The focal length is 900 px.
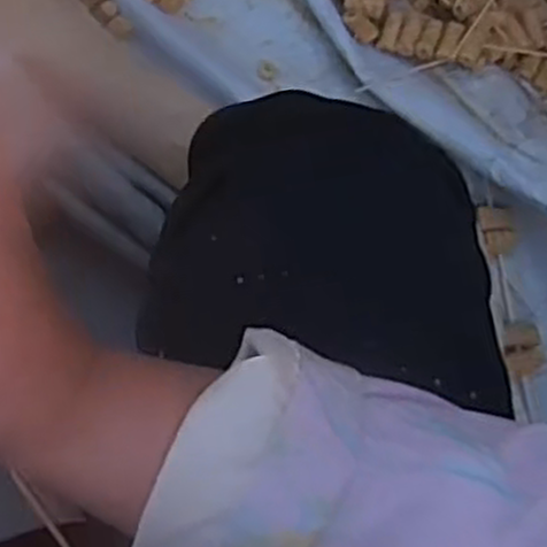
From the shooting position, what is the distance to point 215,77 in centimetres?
80.7

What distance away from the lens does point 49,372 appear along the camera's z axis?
0.974 ft

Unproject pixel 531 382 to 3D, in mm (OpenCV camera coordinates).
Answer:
(221, 89, 851)

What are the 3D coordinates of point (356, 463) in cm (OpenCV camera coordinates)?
(2.5, 5.8, 30.5)

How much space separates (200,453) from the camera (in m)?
0.30

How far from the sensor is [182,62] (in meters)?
0.81

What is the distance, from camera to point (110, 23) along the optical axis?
0.80 meters

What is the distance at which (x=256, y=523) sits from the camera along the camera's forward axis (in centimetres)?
29.8

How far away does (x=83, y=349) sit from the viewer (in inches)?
12.36

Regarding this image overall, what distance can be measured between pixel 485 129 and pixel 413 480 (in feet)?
1.84

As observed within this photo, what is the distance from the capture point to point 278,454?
0.30 m

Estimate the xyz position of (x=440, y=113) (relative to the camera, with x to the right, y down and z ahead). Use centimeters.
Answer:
(14.9, -14.6, 82.1)

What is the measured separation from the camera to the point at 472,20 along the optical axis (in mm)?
828
